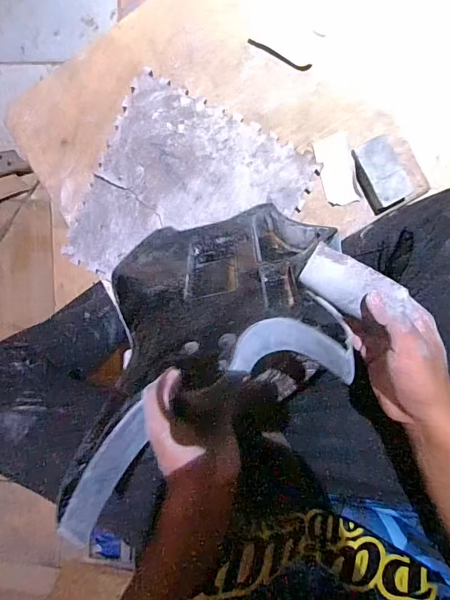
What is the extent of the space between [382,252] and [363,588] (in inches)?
14.39

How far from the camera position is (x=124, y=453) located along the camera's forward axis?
33.4 centimetres

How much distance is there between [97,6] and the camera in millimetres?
944

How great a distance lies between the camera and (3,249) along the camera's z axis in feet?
3.42

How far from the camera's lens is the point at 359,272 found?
34.2 centimetres

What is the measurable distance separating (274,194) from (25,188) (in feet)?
2.44

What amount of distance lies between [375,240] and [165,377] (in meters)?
0.35

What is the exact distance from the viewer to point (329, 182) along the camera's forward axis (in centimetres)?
57.4

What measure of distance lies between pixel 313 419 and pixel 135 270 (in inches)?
11.51

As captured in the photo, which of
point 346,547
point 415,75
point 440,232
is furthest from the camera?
point 415,75

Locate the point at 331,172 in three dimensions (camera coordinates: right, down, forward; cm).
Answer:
(15.7, -18.7, 57.0)

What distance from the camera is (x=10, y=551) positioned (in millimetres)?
1239

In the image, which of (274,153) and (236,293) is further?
(274,153)

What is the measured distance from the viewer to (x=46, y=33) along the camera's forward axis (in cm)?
96.2

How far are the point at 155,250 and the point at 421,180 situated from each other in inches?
15.57

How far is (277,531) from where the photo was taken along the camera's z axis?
37.7 centimetres

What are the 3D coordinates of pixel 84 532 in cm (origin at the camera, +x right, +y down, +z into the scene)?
(-10.7, 17.8, 29.7)

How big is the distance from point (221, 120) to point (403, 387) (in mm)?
446

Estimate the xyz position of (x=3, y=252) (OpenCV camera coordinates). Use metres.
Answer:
(-0.594, -0.128, 1.045)

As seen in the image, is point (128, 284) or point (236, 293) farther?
point (128, 284)

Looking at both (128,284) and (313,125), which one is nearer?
(128,284)

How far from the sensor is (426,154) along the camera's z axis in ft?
3.10

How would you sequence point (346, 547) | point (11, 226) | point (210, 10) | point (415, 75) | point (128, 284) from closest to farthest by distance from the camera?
point (346, 547) → point (128, 284) → point (210, 10) → point (415, 75) → point (11, 226)
